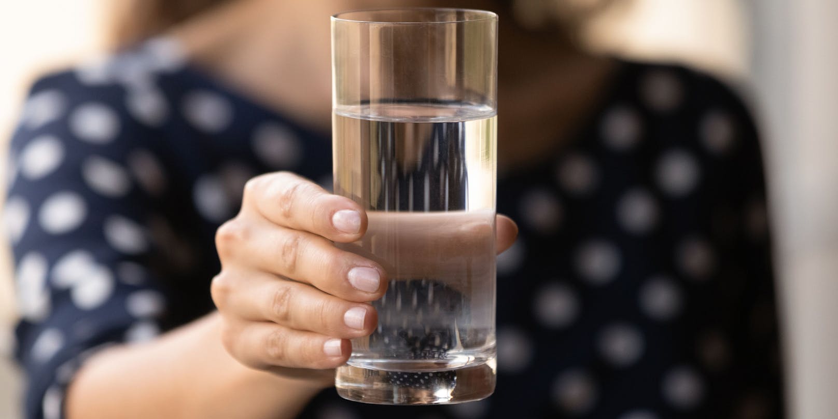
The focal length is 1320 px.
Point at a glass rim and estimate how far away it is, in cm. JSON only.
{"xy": [413, 9], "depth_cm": 52.5}
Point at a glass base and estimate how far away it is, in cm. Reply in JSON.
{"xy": [416, 385], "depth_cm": 51.7}
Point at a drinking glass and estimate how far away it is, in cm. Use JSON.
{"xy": [421, 196], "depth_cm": 50.9}
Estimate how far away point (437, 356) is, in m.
0.517
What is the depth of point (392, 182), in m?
0.509
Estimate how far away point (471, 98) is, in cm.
51.5
